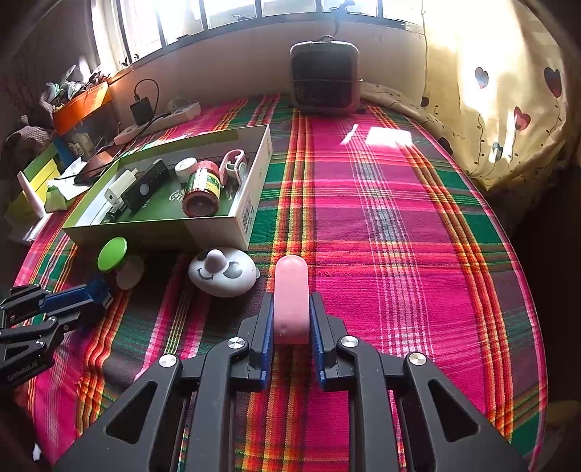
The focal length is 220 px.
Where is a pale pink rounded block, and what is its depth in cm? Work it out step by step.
Pixel: (291, 294)
Edges: (273, 299), (308, 299)
Apparent span = 308 - 273 = 35 px
Real span ≈ 1.7 cm
Distance = focal length * real span / apparent span = 220 * 1.7 / 35 = 10.7 cm
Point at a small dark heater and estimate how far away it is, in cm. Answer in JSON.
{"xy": [324, 78], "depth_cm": 27.4}
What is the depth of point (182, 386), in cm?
6.1
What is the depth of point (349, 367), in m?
0.07
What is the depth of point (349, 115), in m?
0.33
